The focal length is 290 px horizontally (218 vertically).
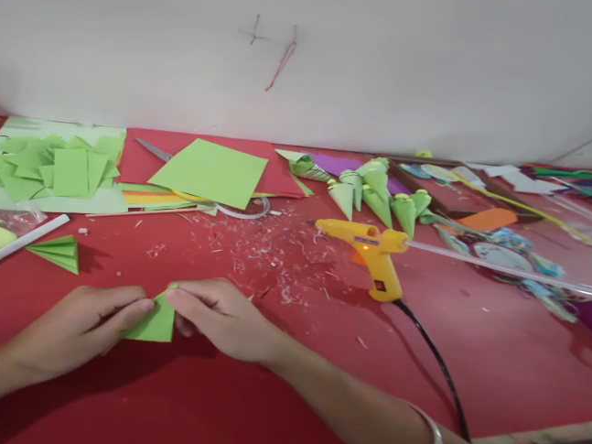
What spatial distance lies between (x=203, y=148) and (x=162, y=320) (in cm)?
39.0

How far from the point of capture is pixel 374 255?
388mm

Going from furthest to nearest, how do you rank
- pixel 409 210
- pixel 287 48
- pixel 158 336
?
pixel 409 210, pixel 287 48, pixel 158 336

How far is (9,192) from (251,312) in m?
0.321

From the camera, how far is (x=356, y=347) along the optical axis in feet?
1.145

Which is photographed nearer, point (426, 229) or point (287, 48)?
point (287, 48)

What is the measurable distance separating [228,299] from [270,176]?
0.337m

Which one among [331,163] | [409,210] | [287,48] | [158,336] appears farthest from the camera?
[331,163]

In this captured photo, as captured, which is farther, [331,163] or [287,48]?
[331,163]

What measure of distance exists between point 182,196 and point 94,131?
268 millimetres

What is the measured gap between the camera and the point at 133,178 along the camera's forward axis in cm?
36.7

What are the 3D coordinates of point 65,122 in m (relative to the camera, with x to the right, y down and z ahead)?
(-0.401, -0.236, 0.397)

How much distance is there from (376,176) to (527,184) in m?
0.540

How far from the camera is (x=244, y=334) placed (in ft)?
0.737

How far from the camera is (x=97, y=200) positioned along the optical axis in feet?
1.035

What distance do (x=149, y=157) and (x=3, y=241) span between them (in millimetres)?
265

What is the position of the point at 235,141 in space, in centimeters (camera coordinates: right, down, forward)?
(-11.1, -21.2, 56.3)

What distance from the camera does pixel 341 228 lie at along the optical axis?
0.405 meters

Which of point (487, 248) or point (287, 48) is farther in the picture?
point (487, 248)

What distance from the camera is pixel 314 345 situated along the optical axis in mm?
327

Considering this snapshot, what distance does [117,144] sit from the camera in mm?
414

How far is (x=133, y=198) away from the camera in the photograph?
342 millimetres

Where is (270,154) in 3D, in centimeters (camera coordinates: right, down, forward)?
(-4.5, -17.6, 57.5)
